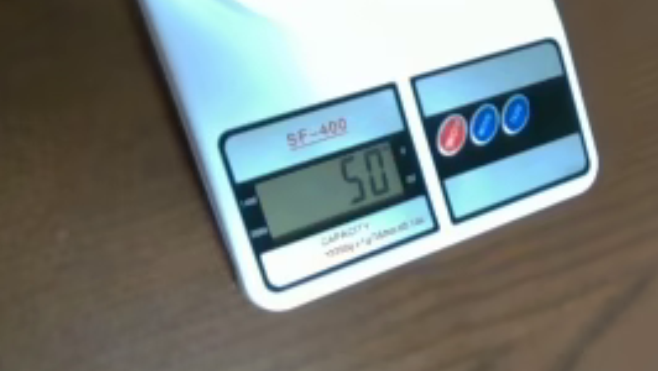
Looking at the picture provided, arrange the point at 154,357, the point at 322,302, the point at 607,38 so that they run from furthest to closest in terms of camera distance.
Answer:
the point at 607,38 → the point at 322,302 → the point at 154,357

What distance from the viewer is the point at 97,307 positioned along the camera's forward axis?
10.53 inches

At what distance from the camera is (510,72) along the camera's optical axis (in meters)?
0.309

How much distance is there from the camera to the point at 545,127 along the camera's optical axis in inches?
12.31

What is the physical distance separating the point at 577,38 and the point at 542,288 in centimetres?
11.1

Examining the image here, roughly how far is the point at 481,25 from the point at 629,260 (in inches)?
4.77

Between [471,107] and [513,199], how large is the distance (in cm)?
3.9

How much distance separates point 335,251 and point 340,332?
0.108 feet

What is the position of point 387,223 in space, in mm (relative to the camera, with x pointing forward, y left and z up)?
(287, -21, -14)

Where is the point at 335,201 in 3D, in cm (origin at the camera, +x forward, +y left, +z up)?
(28.1, -0.3, -0.6)

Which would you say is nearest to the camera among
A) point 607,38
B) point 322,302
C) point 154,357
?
point 154,357

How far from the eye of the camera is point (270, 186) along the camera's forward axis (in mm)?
273

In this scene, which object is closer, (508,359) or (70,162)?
(70,162)

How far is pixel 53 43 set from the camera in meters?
0.279

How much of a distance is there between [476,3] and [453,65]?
2.7cm

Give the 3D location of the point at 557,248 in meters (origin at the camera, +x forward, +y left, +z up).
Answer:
(0.326, -0.095, -0.026)

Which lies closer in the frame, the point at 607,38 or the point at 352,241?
the point at 352,241

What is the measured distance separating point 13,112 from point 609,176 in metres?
0.235

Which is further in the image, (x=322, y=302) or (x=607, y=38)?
(x=607, y=38)

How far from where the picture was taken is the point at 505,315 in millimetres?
313

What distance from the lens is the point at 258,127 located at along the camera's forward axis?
27.3 cm

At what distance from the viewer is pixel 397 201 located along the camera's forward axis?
0.289 meters

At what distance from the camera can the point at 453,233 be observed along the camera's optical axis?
0.296 m
